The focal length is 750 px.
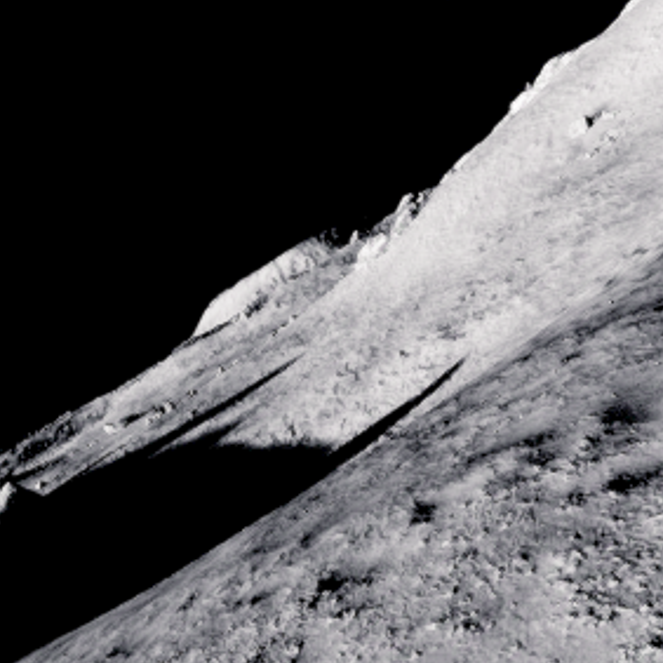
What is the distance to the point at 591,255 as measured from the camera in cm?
3664

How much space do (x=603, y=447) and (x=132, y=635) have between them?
6649 millimetres

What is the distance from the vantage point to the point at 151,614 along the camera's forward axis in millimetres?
9866

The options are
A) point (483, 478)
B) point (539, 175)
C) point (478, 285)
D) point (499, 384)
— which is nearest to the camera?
point (483, 478)

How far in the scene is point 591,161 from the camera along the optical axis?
6240 centimetres

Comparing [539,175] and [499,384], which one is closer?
[499,384]

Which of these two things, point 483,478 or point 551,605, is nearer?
point 551,605

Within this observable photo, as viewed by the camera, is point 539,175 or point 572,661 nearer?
point 572,661

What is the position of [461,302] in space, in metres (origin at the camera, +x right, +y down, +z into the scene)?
(8.86, -1.63, 51.12)

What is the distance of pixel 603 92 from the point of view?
71.0m

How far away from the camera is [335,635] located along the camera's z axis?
16.5 feet

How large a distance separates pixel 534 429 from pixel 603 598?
362cm

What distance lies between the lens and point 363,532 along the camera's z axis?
7.23m

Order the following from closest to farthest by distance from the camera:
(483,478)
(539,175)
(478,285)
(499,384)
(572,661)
(572,661)
(483,478)
(499,384)
(478,285)
(539,175)

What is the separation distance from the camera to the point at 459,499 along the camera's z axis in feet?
20.7

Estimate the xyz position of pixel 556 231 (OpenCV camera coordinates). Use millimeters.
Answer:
(14348, -5967, 48717)

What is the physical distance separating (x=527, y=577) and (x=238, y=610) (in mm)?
4037

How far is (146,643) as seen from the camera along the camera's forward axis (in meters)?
8.42

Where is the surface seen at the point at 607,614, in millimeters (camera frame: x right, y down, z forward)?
(1340, 1368, 3347)

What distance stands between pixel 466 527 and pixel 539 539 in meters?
1.01

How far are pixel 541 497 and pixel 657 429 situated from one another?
0.95 metres

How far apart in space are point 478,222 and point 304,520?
65.7m

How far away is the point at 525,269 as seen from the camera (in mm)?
46190
